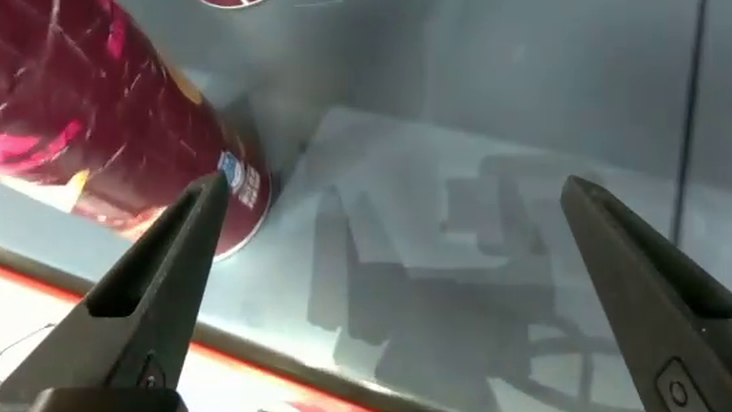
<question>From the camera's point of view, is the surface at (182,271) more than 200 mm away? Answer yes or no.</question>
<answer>no</answer>
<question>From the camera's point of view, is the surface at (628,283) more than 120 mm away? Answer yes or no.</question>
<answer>no</answer>
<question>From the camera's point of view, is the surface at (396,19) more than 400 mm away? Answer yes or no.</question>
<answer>no</answer>
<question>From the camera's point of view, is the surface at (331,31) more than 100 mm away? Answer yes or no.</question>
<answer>yes</answer>
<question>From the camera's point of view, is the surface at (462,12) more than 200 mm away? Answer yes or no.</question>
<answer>yes</answer>
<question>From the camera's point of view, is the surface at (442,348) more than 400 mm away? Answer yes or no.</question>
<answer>no</answer>
